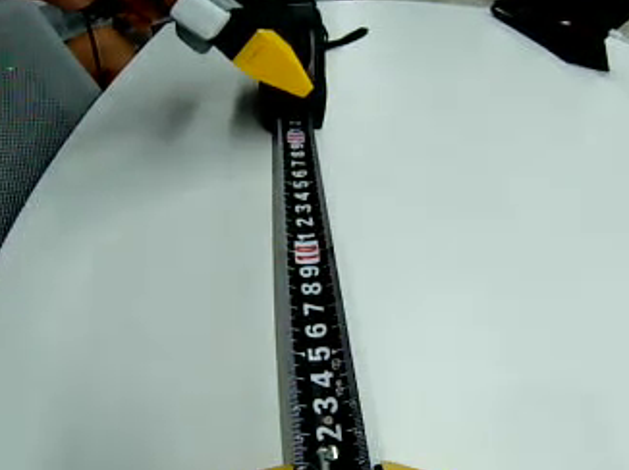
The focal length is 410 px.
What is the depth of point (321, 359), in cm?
13.9
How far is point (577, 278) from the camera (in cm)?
18.1
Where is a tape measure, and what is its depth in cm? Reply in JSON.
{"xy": [330, 459], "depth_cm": 11.1}
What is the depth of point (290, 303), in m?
0.157
